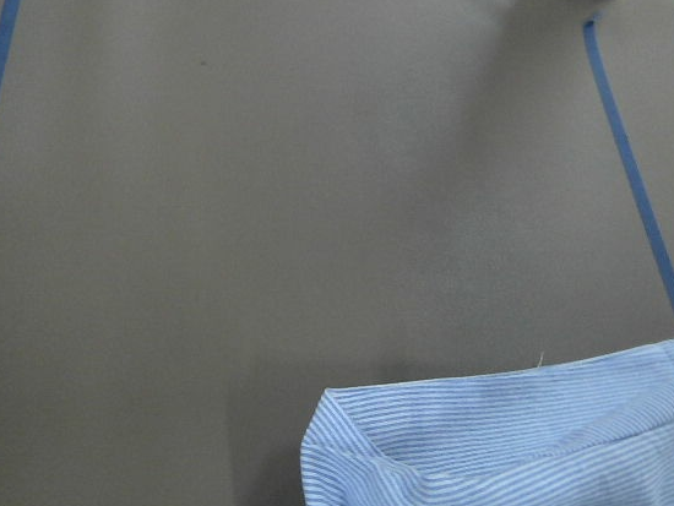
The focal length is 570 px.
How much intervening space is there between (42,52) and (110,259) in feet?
0.483

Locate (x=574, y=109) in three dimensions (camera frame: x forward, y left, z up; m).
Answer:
(0.391, -0.161, 0.098)

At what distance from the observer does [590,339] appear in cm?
31.8

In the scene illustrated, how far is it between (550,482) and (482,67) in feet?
0.890

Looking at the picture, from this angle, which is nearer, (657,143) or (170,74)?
(170,74)

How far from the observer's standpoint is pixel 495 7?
42.1cm

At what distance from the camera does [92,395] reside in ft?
0.865

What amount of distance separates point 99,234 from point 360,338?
14.8cm

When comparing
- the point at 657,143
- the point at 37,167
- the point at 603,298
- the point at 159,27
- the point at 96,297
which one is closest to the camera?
the point at 96,297

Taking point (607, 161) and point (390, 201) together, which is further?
point (607, 161)

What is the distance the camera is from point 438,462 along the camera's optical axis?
261 millimetres

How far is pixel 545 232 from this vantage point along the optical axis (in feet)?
1.134

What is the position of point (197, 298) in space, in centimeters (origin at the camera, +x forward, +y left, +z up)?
(29.1, 7.1, -2.3)

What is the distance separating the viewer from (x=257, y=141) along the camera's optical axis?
338 mm

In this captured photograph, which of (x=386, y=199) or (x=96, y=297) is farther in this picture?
(x=386, y=199)

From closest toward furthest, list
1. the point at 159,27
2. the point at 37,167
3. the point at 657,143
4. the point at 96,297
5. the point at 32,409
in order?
the point at 32,409, the point at 96,297, the point at 37,167, the point at 159,27, the point at 657,143

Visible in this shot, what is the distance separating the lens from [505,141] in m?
0.370

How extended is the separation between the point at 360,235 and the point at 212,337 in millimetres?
100

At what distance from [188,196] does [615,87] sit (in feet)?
1.009

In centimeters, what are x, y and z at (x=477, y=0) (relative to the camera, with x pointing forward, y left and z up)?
(42.2, -10.4, 18.7)

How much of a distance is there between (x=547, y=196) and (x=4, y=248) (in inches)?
12.20

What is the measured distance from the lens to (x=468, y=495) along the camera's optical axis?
0.233 metres

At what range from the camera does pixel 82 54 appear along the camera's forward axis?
342 mm
